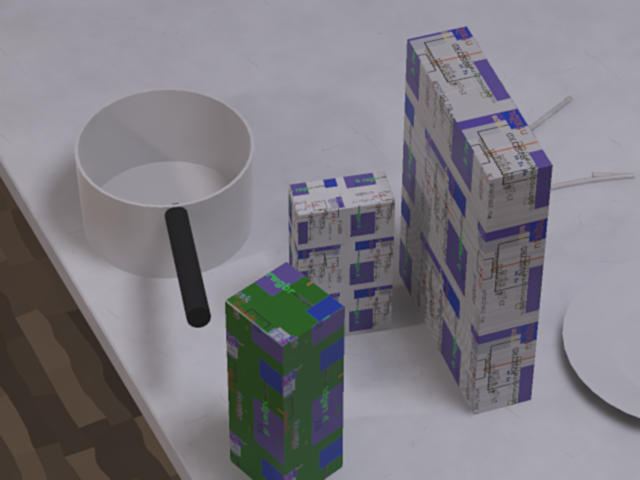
(1) Is the box at pixel <285, 378> nearer the camera than the surface at <175, 118>, or is it the reverse?
Solution: The box at pixel <285, 378> is nearer the lens.
(2) What's the camera's distance to the surface at <506, 144>?
Solution: 6.7 ft or so.
(3) Of the surface at <483, 330> and the surface at <635, 69>, is the latter farther from the camera?
Solution: yes
(4) I need the actual distance from the pot at pixel <167, 169> to the box at pixel <285, 378>, not the on-screen one.
Solution: roughly 1.6 ft
(5) Camera-to-pot at pixel <167, 169> range?
Solution: It's roughly 8.0 ft from the lens.
